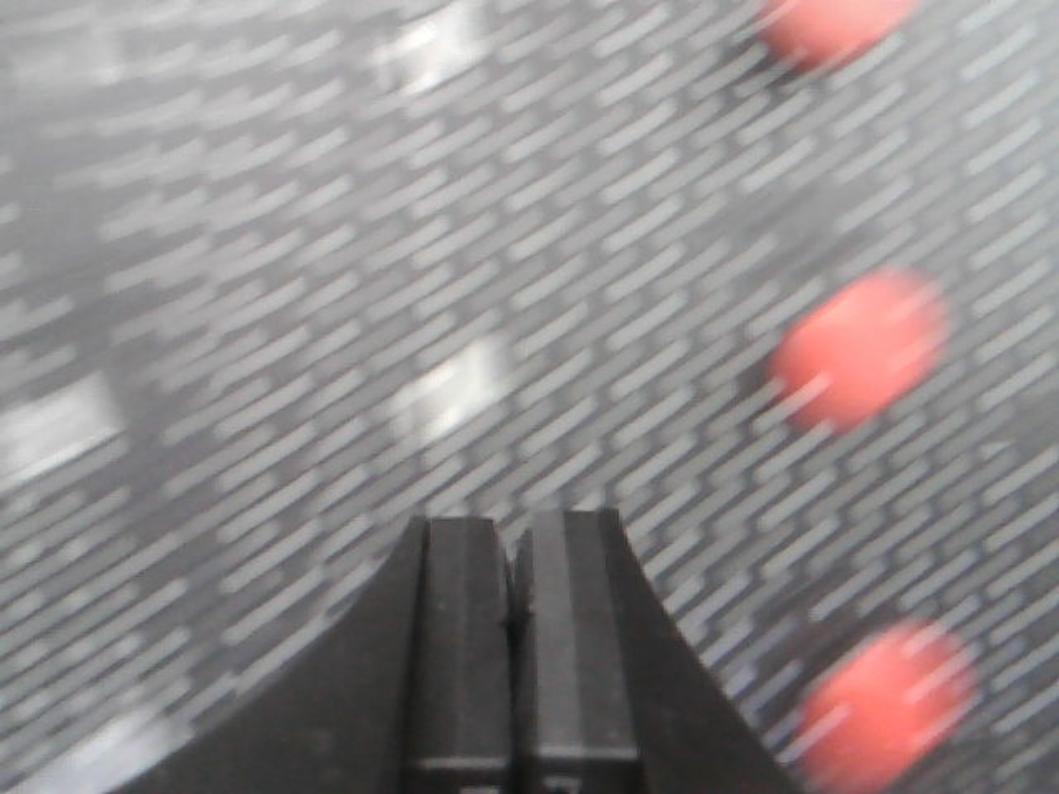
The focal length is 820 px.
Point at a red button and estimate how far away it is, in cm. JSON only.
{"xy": [869, 343], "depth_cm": 26.6}
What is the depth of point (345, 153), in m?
0.263
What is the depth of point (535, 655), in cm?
8.2
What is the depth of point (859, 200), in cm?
28.1
